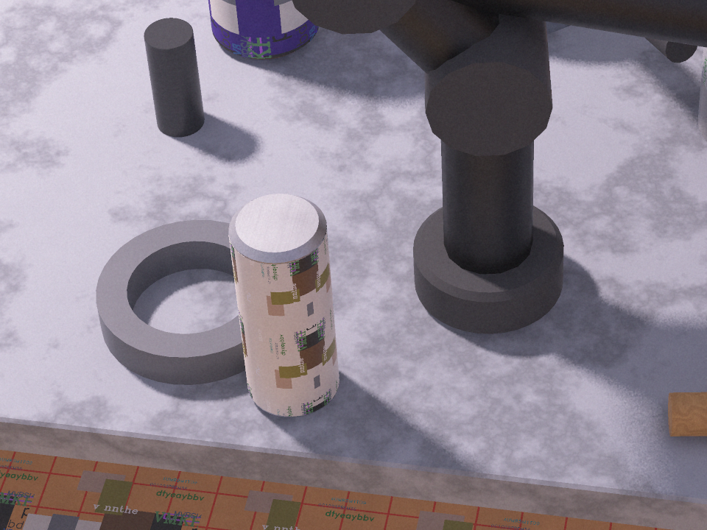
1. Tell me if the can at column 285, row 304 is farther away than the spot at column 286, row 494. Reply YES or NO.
NO.
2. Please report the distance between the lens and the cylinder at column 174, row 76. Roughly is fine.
Roughly 142 centimeters.
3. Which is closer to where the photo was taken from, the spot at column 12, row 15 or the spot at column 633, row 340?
The spot at column 633, row 340.
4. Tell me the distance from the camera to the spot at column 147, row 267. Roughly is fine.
Roughly 135 centimeters.
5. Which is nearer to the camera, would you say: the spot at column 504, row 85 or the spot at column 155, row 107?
The spot at column 504, row 85.
